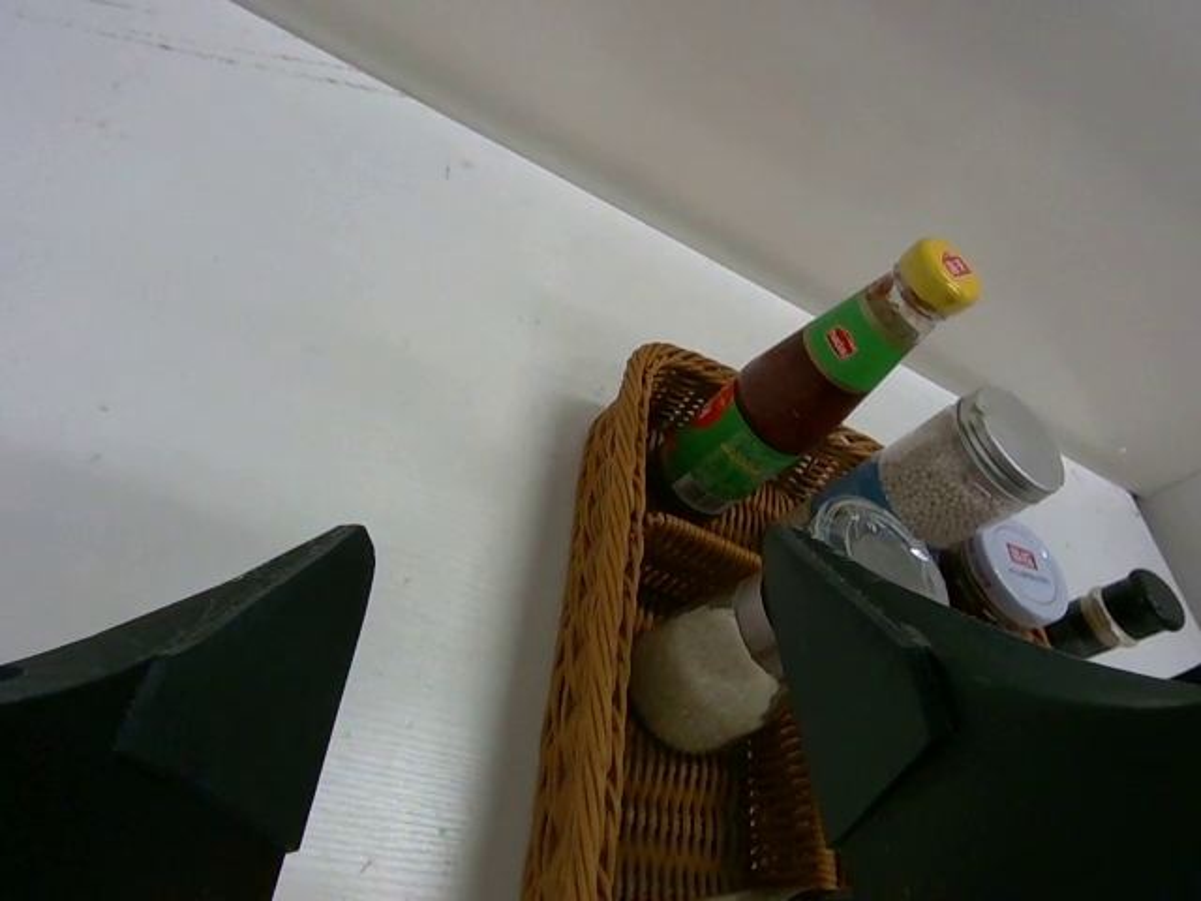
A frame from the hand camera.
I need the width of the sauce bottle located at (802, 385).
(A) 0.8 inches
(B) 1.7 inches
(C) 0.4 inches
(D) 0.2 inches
B
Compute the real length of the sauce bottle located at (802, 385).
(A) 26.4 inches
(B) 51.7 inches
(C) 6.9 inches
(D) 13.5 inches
C
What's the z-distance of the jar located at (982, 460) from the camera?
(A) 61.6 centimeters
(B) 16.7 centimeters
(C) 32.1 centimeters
C
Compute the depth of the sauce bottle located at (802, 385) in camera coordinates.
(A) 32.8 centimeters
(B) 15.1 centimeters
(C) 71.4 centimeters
A
